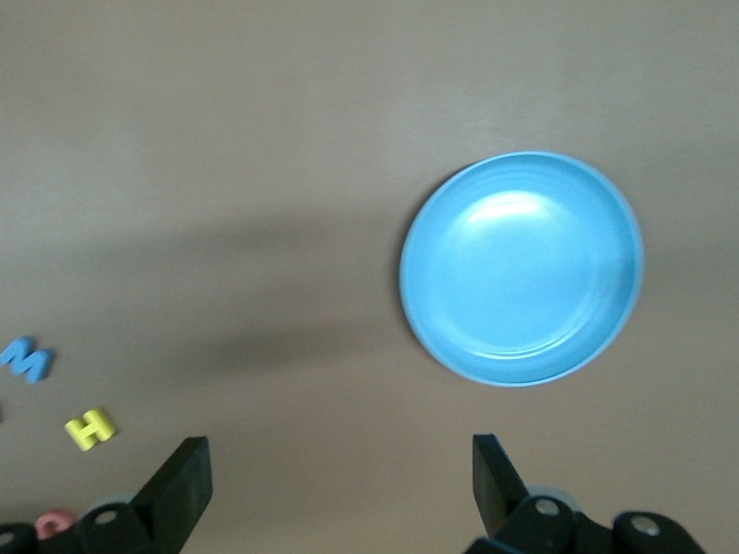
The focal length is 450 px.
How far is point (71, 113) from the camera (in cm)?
36.4
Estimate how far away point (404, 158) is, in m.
0.373
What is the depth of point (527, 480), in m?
0.433
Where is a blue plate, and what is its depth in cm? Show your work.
Pixel: (522, 262)
Opposite edges: (401, 268), (642, 268)
Apparent span = 642 − 401 = 241 px
Real span ≈ 20.0 cm
Depth = focal length × real span ÷ apparent span = 450 × 20.0 ÷ 241 = 37.3 cm
